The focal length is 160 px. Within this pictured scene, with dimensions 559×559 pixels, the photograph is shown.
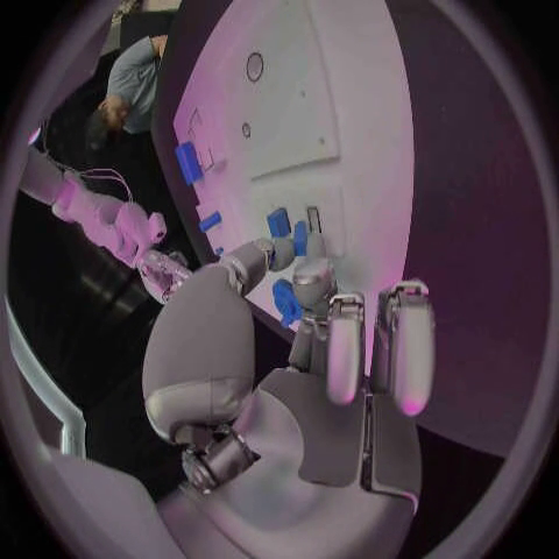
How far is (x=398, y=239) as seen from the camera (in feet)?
0.320

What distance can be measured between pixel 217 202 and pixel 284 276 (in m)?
0.165

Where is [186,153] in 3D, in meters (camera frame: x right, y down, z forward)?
(-0.165, -0.177, 0.213)

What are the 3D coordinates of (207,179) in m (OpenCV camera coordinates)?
(-0.133, -0.144, 0.246)

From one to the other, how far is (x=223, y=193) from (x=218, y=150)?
6.3cm

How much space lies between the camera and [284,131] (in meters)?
0.106

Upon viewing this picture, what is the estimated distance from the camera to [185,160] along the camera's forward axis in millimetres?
216

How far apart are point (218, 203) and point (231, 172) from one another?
0.259 feet

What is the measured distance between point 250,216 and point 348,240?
0.433 feet

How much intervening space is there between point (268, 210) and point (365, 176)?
0.108 metres

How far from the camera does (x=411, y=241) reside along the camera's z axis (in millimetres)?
91

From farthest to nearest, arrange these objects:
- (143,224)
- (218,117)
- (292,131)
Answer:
(143,224)
(218,117)
(292,131)

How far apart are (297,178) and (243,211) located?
105 mm

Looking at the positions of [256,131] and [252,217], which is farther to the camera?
[252,217]

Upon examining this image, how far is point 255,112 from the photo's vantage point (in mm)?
112

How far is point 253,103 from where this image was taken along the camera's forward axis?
10.7cm

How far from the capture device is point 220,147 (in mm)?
170

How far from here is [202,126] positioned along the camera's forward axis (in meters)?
0.167

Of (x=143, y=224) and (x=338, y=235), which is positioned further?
(x=143, y=224)

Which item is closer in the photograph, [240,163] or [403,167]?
[403,167]

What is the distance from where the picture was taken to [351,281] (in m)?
0.149

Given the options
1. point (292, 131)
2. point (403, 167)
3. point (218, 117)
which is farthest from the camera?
point (218, 117)

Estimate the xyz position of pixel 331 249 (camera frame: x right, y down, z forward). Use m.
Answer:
(0.045, -0.022, 0.139)
